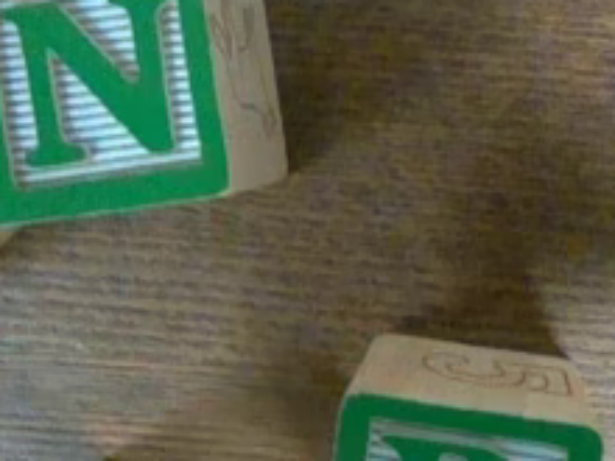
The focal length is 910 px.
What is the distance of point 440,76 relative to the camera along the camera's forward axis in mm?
129

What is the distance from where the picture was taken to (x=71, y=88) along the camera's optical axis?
10.7 centimetres

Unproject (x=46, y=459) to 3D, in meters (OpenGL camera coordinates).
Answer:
(-0.040, -0.035, -0.147)

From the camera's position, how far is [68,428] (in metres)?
0.146

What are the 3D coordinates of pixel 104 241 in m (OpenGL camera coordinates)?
(-0.030, -0.002, -0.141)

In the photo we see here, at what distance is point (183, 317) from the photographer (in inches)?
5.53

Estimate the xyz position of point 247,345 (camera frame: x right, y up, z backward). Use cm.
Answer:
(-0.9, -1.7, -13.9)

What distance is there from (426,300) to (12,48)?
0.213 ft

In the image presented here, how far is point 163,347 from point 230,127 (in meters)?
0.047

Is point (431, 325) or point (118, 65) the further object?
point (431, 325)

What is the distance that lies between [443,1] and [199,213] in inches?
1.87

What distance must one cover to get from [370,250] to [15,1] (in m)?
0.058

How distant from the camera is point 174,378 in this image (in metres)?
0.142

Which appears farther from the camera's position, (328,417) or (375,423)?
(328,417)

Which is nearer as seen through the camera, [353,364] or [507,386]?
[507,386]

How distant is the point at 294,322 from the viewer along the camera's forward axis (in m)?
0.137

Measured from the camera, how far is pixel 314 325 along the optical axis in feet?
0.448

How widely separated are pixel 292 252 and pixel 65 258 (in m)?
0.035

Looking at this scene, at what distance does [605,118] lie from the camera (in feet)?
0.410

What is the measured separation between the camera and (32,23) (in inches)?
4.19
